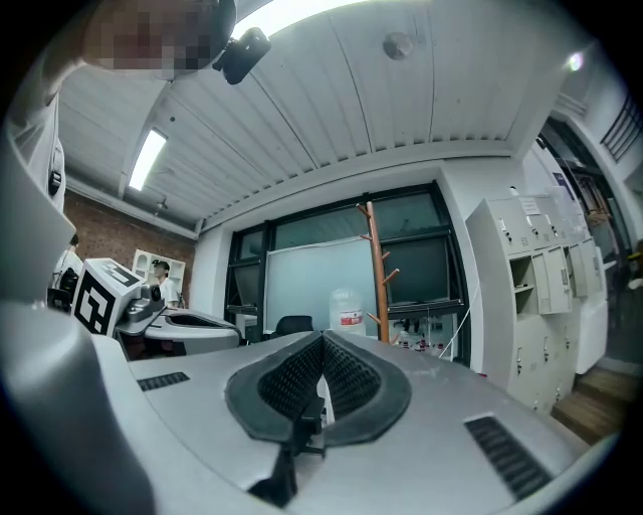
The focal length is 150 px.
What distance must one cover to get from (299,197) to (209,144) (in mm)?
1364

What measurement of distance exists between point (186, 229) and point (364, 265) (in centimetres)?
350.1

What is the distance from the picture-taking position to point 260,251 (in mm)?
2396

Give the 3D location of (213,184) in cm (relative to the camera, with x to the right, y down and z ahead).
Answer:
(-172.5, -111.1, 194.6)

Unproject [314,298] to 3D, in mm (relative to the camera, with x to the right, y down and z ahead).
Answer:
(-110, 557, 1925)

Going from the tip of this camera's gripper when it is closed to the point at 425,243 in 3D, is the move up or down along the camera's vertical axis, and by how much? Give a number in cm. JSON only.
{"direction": "up", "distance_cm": 19.0}

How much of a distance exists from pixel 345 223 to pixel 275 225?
1262 mm

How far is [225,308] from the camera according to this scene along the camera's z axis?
2422 mm

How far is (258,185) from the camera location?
2149mm

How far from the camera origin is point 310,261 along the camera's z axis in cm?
209.8

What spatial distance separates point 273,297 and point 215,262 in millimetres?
1387

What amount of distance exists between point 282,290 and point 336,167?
6.093 feet

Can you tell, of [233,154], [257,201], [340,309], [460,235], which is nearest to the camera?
[340,309]

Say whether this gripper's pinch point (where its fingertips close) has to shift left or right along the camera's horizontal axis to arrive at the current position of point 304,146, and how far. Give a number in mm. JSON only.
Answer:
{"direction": "left", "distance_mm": 214}

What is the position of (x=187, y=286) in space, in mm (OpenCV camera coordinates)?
(-2951, 668, 2604)

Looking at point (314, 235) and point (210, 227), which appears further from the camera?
point (210, 227)

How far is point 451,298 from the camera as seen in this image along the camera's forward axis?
1.434 m

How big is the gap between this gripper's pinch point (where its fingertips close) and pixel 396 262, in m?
1.850

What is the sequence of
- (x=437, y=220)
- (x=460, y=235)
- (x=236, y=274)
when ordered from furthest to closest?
(x=236, y=274)
(x=437, y=220)
(x=460, y=235)

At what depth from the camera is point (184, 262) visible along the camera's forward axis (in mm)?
2639

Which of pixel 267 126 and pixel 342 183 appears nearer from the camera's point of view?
pixel 267 126

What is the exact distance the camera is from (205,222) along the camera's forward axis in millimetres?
2878

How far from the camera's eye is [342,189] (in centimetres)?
191.0

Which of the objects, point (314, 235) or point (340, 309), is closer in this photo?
point (340, 309)

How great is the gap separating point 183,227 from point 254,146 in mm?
2396

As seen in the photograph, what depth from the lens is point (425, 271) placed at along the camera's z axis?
1591 mm

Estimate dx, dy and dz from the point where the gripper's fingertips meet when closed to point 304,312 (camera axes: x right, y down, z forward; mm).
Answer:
(-238, 702, 1822)
